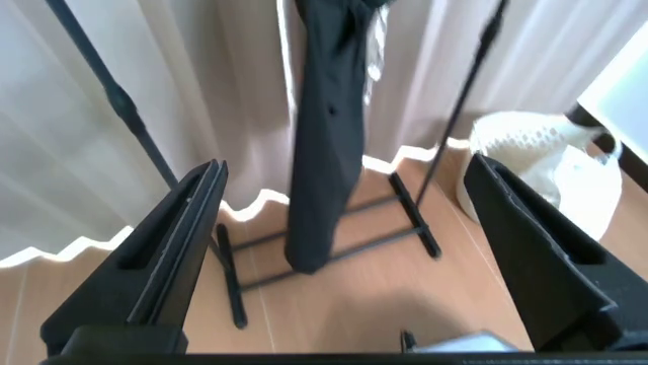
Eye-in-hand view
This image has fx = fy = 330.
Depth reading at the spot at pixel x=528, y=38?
44.9 in
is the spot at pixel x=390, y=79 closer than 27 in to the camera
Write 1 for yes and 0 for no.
0
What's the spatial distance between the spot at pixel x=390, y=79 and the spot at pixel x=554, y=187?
24.7 in
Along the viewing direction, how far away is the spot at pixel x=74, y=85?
31.1 in
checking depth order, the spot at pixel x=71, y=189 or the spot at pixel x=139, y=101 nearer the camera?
the spot at pixel x=139, y=101
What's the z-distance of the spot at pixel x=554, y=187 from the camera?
41.4 in
